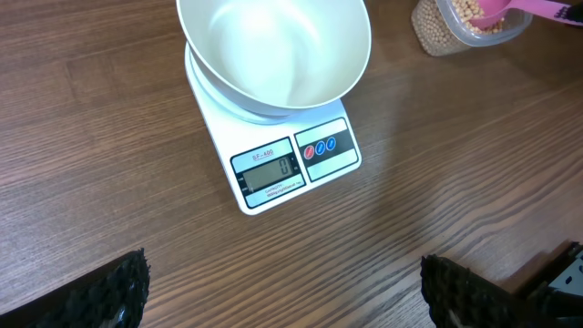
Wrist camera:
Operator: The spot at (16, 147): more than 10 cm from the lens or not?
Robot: Yes.
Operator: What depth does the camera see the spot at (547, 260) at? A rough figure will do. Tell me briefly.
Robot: 43 cm, roughly.
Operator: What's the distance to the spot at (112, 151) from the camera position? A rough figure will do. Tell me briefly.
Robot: The camera is 27 cm from the spot at (112, 151).
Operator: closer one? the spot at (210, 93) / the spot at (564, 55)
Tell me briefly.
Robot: Going with the spot at (210, 93).
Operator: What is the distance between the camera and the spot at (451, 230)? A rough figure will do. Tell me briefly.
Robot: The camera is 39 cm from the spot at (451, 230).
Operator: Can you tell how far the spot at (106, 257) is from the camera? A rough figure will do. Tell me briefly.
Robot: Around 26 cm.
